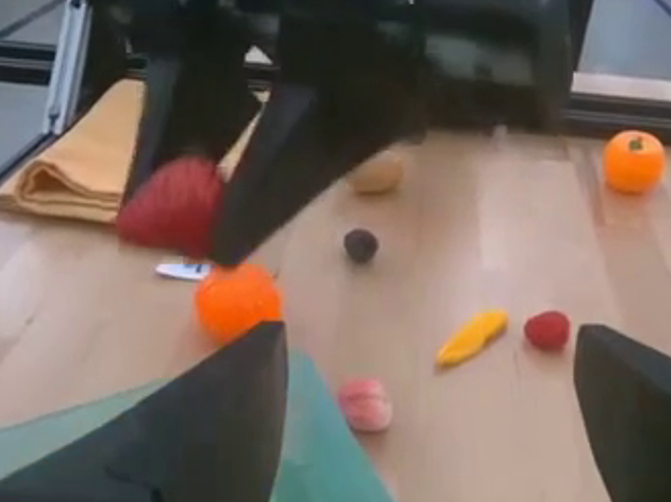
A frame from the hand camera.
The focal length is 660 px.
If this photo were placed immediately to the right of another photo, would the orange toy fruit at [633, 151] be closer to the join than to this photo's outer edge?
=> No
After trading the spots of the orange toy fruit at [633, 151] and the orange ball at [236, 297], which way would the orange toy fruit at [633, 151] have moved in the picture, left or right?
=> Left
